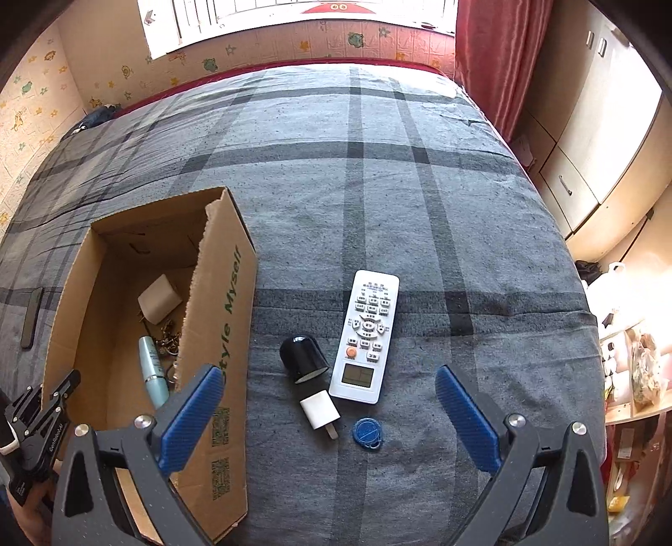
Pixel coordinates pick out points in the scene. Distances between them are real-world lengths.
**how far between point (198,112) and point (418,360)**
78.9 cm.

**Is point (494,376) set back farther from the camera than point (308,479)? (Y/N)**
Y.

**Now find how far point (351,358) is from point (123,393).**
28.5 cm.

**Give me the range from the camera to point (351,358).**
23.7 cm.

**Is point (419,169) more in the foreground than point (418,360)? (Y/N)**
N.

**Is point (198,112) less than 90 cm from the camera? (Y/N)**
Y.

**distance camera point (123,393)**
22.6 cm.

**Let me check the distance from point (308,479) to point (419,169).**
45.0 cm.

